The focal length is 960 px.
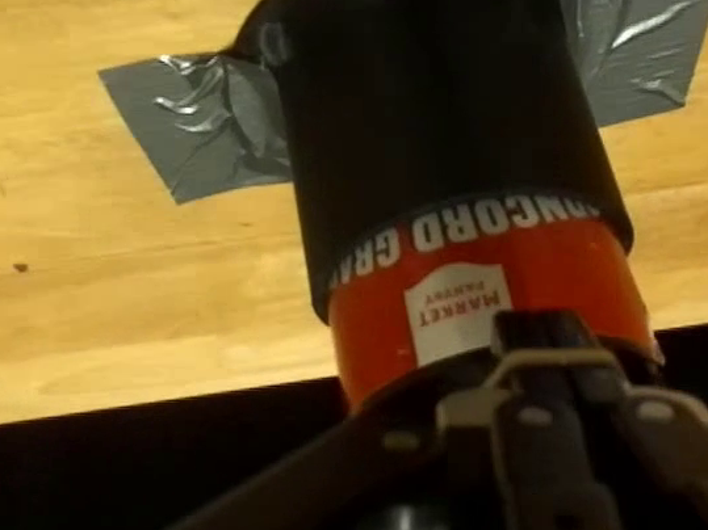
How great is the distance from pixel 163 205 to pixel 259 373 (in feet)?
0.52

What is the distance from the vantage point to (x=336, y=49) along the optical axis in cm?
22.4

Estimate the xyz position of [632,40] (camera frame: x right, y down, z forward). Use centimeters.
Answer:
(8.1, -6.6, 27.7)

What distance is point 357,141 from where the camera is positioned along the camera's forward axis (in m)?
0.22

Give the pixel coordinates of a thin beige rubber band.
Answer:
(558, 354)

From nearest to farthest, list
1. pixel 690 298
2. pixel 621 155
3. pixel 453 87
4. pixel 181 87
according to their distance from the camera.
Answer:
1. pixel 453 87
2. pixel 181 87
3. pixel 621 155
4. pixel 690 298

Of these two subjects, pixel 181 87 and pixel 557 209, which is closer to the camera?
pixel 557 209

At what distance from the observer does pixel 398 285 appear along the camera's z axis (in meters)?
0.20

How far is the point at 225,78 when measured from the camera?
26.0 centimetres

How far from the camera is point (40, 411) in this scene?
1.503 feet

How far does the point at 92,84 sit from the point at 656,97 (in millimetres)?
175

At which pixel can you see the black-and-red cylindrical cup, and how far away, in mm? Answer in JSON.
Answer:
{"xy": [459, 147], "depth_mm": 208}

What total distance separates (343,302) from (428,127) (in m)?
0.04

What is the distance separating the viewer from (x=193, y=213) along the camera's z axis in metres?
0.33

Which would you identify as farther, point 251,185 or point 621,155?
point 621,155

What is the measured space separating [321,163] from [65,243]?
0.466 feet

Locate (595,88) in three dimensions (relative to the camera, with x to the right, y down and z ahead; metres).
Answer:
(0.074, -0.054, 0.294)

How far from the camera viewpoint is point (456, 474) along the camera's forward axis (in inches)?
4.80

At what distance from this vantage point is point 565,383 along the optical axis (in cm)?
13.8
